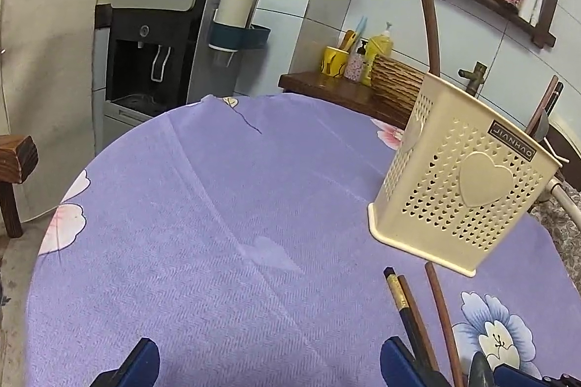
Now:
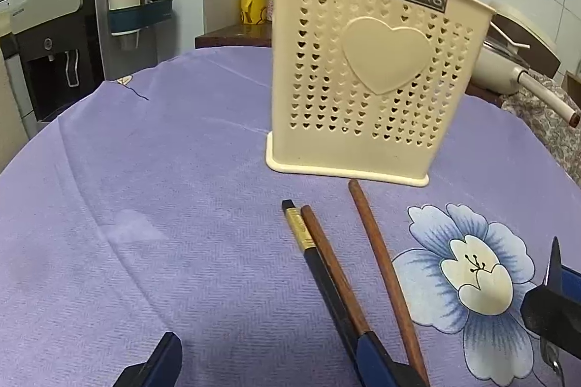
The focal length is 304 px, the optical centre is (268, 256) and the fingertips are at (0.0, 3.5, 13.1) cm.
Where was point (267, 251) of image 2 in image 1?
[376, 303]
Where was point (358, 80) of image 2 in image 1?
[459, 193]
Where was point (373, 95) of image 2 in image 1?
[464, 206]
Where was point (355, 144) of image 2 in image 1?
[438, 236]
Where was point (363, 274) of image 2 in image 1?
[433, 333]
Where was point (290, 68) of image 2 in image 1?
[420, 171]
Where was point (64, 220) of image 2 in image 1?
[200, 226]
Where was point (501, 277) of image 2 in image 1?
[513, 354]
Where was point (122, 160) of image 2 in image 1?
[247, 187]
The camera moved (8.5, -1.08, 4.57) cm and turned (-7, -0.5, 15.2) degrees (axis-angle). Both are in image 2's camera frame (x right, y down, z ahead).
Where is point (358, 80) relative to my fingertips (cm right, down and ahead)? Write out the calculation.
Match in image 1: (459, 193)
Lens distortion: too large to triangulate
Depth by eye ≈ 15.7 cm
Right of the camera ≈ 5.5 cm
Down from the camera ≈ -10.8 cm
From the fingertips = (right, down, depth) - fingertips = (5.5, -10.8, 15.7) - (0.0, 3.5, 13.1) = (5.5, -14.3, 2.6) cm
Is that point where the fingertips would close? no
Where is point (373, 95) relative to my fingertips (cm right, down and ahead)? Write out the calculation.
Match in image 1: (464, 206)
Lens distortion: too large to triangulate
Depth by eye ≈ 16.4 cm
Right of the camera ≈ 6.6 cm
Down from the camera ≈ -10.2 cm
From the fingertips = (right, down, depth) - fingertips = (6.6, -10.2, 16.4) - (0.0, 3.5, 13.1) = (6.6, -13.7, 3.3) cm
Is that point where the fingertips would close? no
